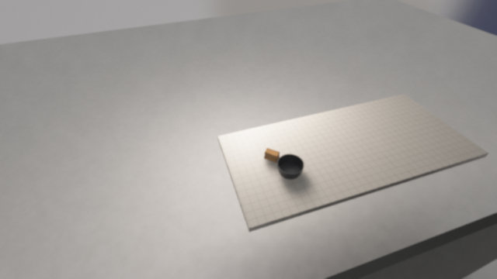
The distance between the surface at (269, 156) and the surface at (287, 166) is 93 millimeters.
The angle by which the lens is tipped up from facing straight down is 46 degrees.
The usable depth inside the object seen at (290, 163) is 47 millimeters.
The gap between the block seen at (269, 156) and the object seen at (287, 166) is 13 millimeters.
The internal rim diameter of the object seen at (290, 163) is 112 millimeters.
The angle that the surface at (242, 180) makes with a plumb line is 90 degrees.
